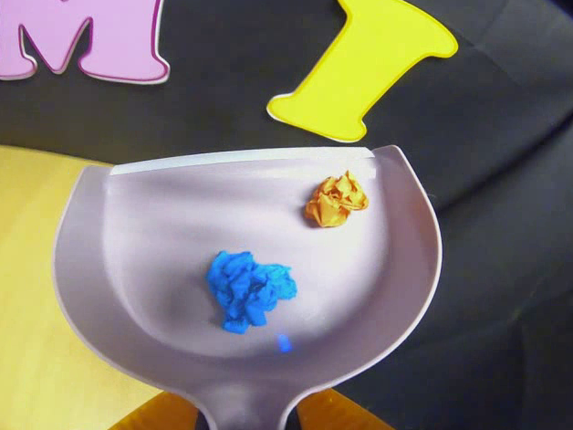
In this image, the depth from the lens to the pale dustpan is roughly 16.5 centimeters.
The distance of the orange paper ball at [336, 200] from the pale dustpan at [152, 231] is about 10.8 centimeters.
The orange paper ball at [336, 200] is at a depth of 15.8 centimeters.
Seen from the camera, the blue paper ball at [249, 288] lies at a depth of 14.7 centimeters.
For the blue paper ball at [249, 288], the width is 4.2 centimeters.
